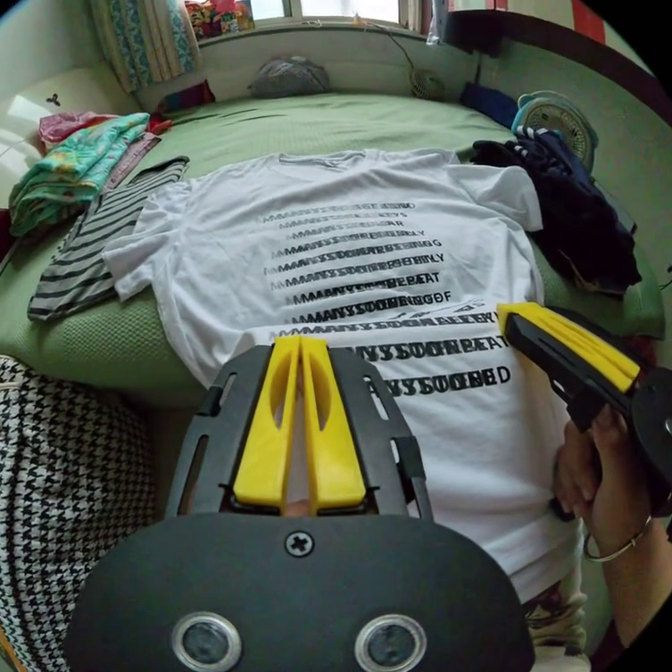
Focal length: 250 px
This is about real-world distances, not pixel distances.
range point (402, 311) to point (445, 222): 0.192 m.
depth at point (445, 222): 0.361 m.
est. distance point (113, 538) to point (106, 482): 0.162 m.
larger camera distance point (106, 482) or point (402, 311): Point (106, 482).
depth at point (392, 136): 0.562 m.
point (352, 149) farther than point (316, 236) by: 0.168 m.
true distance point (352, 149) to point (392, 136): 0.167 m.
